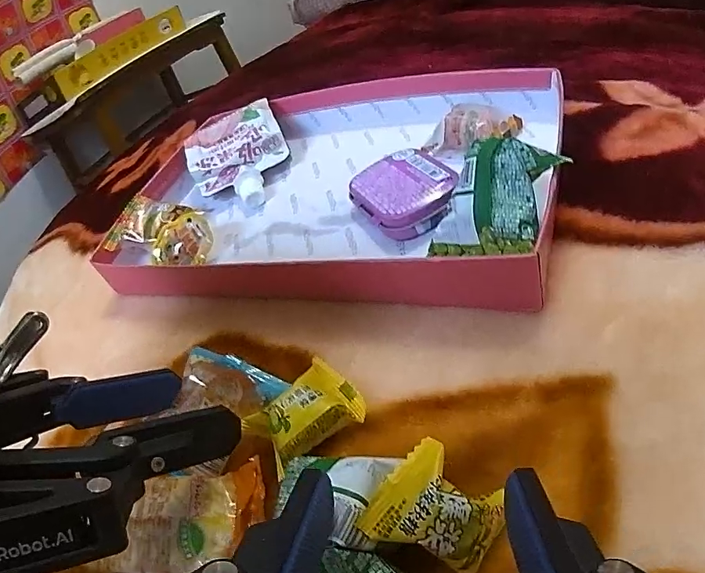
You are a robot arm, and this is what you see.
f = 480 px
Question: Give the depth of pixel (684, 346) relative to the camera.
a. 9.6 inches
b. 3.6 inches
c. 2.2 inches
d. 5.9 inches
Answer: d

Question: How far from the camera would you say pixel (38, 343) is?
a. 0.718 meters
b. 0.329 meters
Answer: b

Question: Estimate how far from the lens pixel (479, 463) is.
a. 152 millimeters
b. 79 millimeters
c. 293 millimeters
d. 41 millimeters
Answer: a

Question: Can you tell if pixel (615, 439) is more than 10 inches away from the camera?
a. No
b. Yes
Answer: a

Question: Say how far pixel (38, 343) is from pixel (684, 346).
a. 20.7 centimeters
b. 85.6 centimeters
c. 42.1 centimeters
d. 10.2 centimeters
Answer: c

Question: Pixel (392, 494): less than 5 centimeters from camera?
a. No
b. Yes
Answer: a

